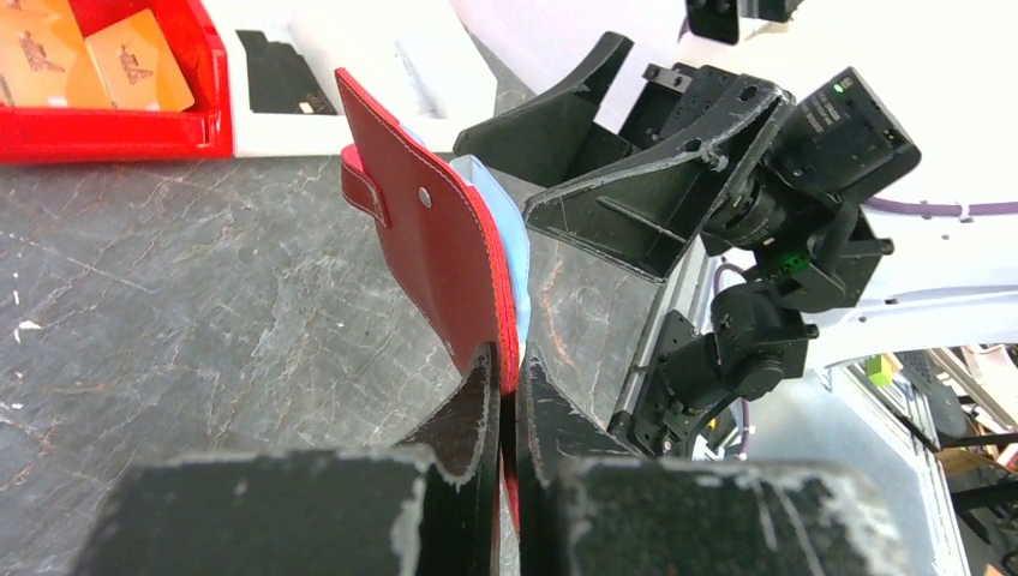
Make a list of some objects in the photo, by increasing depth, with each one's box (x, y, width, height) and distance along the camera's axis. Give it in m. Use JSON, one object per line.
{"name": "orange card", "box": [0, 10, 112, 99], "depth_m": 0.324}
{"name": "red plastic tray", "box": [0, 0, 233, 163], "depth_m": 0.330}
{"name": "orange card", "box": [85, 10, 109, 102], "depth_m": 0.345}
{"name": "white box", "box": [204, 0, 293, 157], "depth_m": 0.545}

